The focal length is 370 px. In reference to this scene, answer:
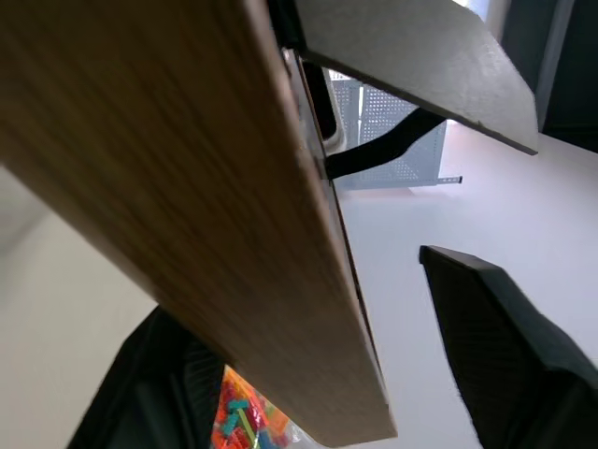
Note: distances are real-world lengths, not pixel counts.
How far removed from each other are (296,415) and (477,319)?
0.057m

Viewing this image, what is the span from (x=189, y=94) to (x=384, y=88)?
30mm

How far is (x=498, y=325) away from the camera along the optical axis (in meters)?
0.065

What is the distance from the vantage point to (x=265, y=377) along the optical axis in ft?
0.263

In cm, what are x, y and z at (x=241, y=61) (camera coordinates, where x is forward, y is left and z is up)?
(4.1, 0.6, 1.8)

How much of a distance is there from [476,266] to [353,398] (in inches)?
1.97

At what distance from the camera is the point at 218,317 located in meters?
0.064

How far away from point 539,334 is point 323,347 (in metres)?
0.039

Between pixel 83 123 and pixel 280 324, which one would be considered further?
pixel 280 324

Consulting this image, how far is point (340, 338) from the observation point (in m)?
0.074

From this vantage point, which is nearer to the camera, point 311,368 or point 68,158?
point 68,158

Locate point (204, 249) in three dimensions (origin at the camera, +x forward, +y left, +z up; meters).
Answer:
(0.056, 0.014, -0.004)

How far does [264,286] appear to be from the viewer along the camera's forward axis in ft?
0.201

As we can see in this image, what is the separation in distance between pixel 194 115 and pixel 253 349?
46 millimetres

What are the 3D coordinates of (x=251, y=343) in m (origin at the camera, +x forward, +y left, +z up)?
(0.070, 0.008, -0.023)

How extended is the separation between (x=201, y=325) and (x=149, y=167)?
0.029 meters

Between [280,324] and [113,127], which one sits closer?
[113,127]

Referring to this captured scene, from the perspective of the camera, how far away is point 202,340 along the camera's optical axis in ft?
0.218

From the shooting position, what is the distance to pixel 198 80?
0.042 meters

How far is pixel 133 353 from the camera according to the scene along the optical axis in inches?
2.51

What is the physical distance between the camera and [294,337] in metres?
0.071
